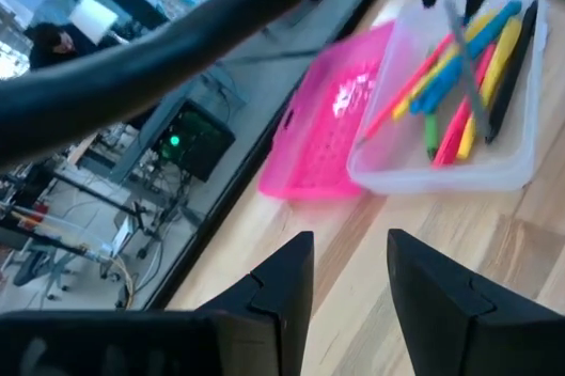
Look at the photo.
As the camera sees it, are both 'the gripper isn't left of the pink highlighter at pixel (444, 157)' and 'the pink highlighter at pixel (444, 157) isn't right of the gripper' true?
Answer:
no
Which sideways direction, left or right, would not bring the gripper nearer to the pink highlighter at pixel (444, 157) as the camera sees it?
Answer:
left
